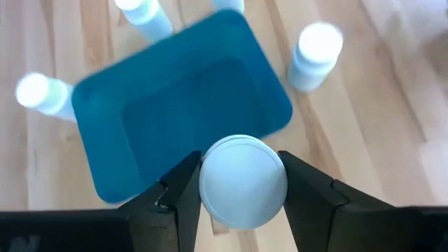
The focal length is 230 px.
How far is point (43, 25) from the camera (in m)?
0.332
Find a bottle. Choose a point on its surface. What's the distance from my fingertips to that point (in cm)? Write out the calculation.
Where the fingertips would meet: at (244, 163), depth ≈ 10.9 cm
Bottle: at (318, 48), depth ≈ 18.9 cm
Ahead = object depth - fingertip depth = 18.9 - 10.9 = 8.0 cm
Right of the fingertips ≈ 6.9 cm
Down from the fingertips ≈ -8.2 cm
Total distance = √(ahead² + right² + down²) = √(8.0² + 6.9² + (-8.2)²) = 13.4 cm
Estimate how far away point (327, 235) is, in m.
0.065
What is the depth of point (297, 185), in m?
0.083
